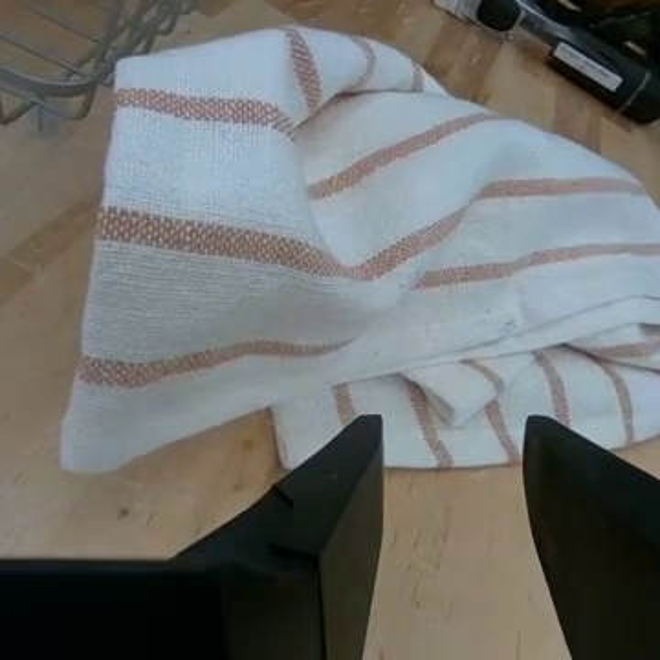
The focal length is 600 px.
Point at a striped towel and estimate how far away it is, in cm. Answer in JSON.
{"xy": [378, 255], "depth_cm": 17.0}
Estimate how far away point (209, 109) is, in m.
0.134
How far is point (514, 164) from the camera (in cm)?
22.4
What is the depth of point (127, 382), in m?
0.131
